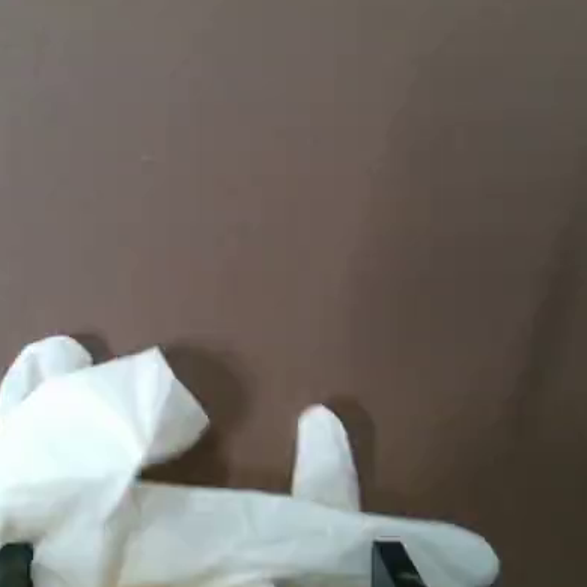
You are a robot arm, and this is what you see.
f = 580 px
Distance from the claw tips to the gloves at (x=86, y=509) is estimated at 41 millimeters.
